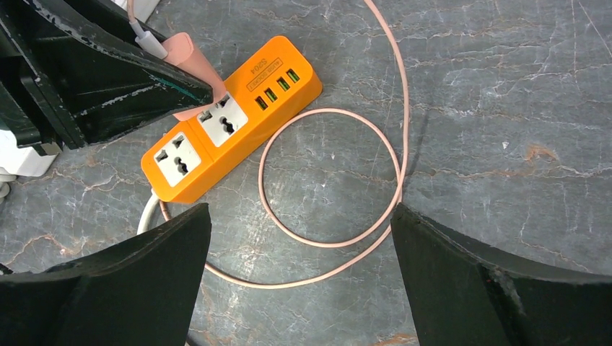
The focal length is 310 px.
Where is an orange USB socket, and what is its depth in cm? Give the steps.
Pixel: (273, 86)
Opposite edges: (153, 190), (304, 58)
Apparent span = sqrt((304 - 153)^2 + (190 - 58)^2) = 201 px
Physical span ≈ 15.8 cm
Depth = focal length * physical span / apparent span = 310 * 15.8 / 201 = 24.4 cm
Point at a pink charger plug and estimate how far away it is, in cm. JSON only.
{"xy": [185, 57], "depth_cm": 18.6}
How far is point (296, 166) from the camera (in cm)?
25.5
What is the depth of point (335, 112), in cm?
25.1
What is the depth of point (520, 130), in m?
0.22
